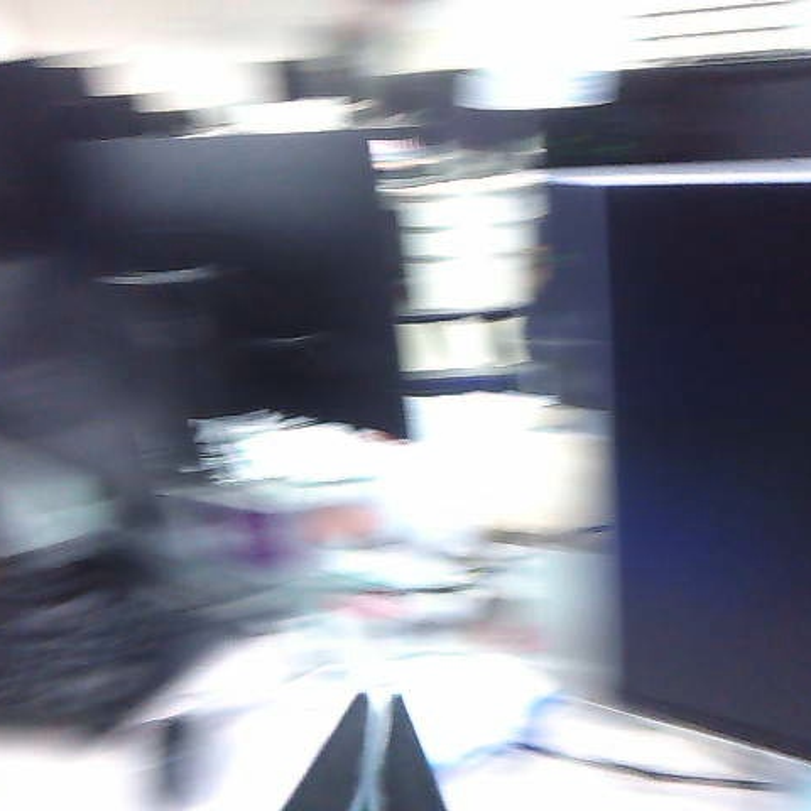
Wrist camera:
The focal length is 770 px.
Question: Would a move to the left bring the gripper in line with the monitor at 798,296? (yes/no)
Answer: no

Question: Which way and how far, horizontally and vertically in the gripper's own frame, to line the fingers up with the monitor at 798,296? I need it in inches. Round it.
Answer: right: 6 inches / down: 2 inches

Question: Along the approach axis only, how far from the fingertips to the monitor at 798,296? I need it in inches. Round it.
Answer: approx. 10 inches

